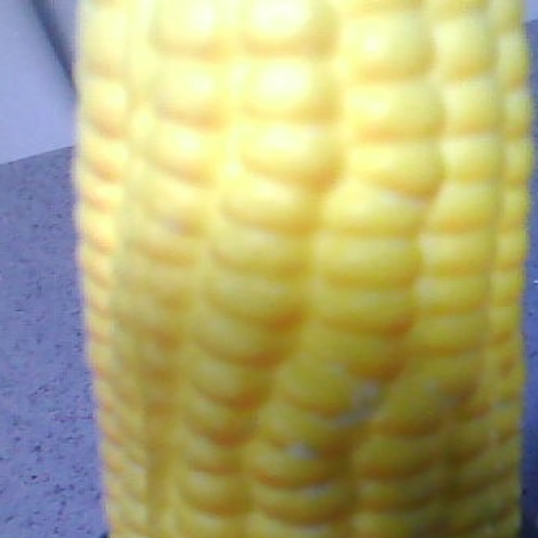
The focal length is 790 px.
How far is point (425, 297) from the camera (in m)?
0.072
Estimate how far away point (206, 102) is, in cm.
6.7
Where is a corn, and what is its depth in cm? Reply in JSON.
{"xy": [304, 168], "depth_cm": 6.7}
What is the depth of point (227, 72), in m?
0.066
